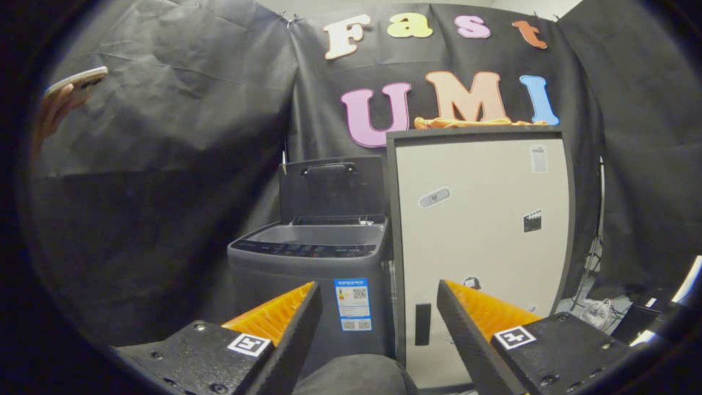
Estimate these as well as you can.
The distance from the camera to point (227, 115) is 667 mm.
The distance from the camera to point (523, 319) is 73 mm.
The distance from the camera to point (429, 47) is 801 mm.
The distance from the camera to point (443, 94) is 802 mm.
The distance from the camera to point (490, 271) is 362 mm.
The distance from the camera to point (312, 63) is 937 mm.
